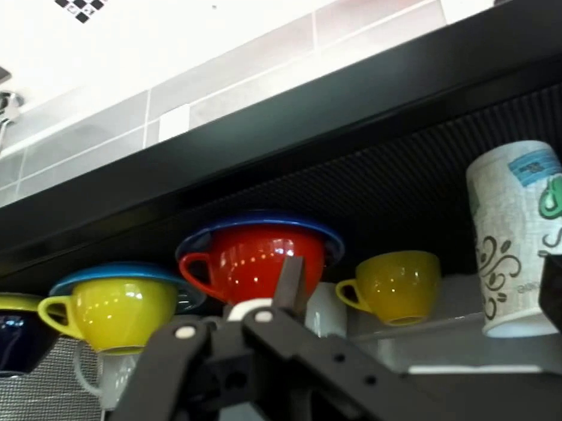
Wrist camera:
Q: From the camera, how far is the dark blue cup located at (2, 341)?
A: The depth is 43.4 centimeters.
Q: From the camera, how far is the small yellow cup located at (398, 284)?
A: The depth is 44.4 centimeters.
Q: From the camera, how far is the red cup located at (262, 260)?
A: The depth is 32.3 centimeters.
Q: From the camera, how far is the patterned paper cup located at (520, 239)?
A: The depth is 25.3 centimeters.
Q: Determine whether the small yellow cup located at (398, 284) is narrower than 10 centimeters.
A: Yep
